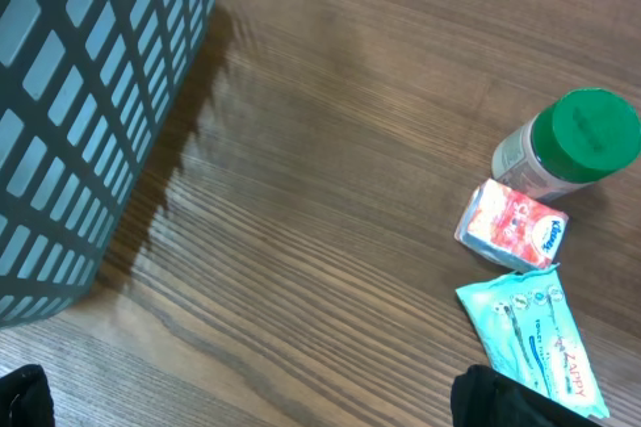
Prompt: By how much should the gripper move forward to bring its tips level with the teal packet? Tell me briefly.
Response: Approximately 0.203 m.

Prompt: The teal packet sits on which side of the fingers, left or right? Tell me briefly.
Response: Right, as far as I can tell.

